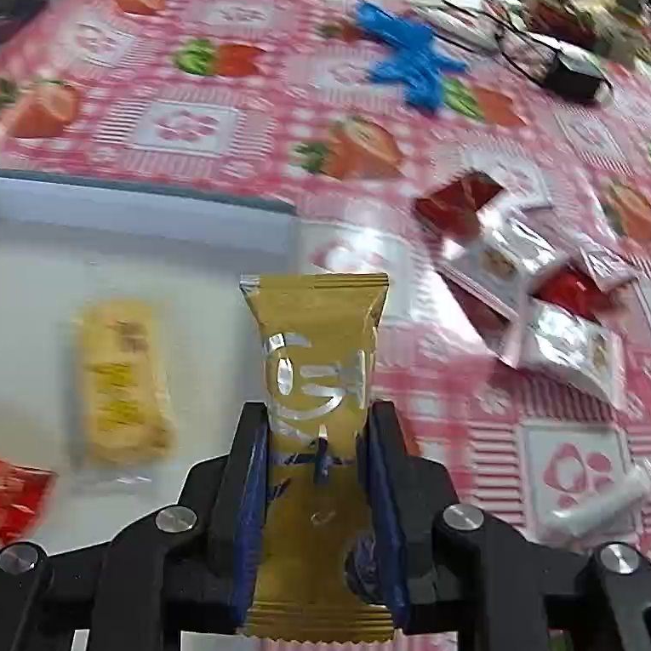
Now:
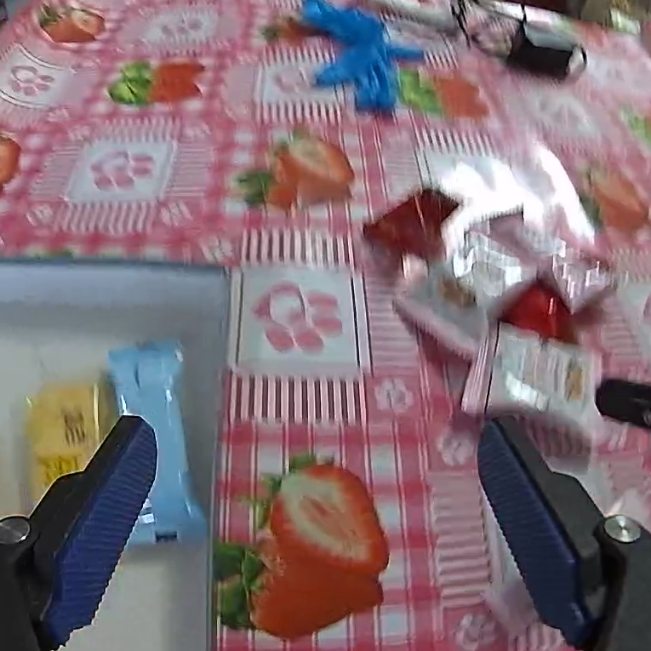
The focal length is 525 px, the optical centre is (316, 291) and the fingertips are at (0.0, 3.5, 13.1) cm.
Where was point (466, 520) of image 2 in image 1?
[503, 466]
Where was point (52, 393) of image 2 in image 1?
[107, 308]
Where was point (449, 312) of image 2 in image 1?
[489, 282]
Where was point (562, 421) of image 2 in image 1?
[592, 387]
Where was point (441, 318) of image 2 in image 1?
[481, 286]
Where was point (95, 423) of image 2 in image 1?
[154, 336]
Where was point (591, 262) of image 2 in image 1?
[614, 259]
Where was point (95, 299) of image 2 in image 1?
[164, 227]
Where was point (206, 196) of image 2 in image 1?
[267, 158]
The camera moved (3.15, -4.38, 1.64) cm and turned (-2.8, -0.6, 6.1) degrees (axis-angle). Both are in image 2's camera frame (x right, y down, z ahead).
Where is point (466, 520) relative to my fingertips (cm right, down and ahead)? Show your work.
Match in image 1: (503, 466)
Lens distortion: too large to triangulate
Depth by eye ≈ 22.4 cm
Right of the camera ≈ 7.1 cm
Down from the camera ≈ 10.8 cm
Offset = (right, down, depth) - fingertips = (7.1, 10.8, 22.4) - (0.0, 3.5, 13.1) = (7.1, 7.3, 9.3) cm
Would the fingertips close on that exact spot? no
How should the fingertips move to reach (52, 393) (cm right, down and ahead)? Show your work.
Match in image 1: (107, 308)
Lens distortion: too large to triangulate
Depth by eye ≈ 22.4 cm
Right of the camera ≈ -12.6 cm
Down from the camera ≈ 4.9 cm
Offset = (right, down, depth) - fingertips = (-12.6, 4.9, 22.4) - (0.0, 3.5, 13.1) = (-12.6, 1.4, 9.3) cm
Would the fingertips close on that exact spot? no
